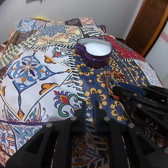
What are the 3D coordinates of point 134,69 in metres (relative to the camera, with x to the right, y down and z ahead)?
(0.139, -0.040, 0.185)

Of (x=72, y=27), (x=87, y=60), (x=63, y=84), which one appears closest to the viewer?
(x=63, y=84)

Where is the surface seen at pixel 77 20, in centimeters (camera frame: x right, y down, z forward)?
(-7.7, -57.7, 55.0)

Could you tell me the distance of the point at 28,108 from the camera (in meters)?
0.08

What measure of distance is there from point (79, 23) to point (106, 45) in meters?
0.55

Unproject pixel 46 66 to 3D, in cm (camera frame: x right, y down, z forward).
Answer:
(-8.3, -3.9, 16.0)

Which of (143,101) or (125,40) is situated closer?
(143,101)

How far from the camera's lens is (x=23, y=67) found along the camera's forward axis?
117 mm

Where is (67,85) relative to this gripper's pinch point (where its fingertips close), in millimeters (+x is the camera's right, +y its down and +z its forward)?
(-40, -30, 9)

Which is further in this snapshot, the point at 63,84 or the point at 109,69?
the point at 109,69

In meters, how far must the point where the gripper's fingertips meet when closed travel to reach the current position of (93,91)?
0.02

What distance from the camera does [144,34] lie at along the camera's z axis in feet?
3.61

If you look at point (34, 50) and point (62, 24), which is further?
point (62, 24)

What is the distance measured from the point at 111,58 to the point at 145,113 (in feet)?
0.59

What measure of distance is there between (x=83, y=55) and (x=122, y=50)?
15.7 cm

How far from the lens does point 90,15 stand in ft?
3.45

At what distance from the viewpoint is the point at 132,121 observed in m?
0.10

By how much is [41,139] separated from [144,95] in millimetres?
156

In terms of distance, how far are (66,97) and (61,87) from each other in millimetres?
27

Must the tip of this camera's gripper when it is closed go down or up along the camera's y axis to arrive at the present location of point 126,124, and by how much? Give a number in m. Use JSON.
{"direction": "down", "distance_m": 0.032}

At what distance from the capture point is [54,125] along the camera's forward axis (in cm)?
6.9

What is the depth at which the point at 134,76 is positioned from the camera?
0.17 meters

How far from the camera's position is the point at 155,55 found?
0.71 metres

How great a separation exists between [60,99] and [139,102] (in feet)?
0.35

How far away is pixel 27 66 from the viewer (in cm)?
12.4

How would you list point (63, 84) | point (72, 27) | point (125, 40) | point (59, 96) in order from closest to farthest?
point (59, 96), point (63, 84), point (72, 27), point (125, 40)

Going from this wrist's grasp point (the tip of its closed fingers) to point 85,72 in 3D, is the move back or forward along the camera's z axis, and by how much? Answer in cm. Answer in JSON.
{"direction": "forward", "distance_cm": 3.7}
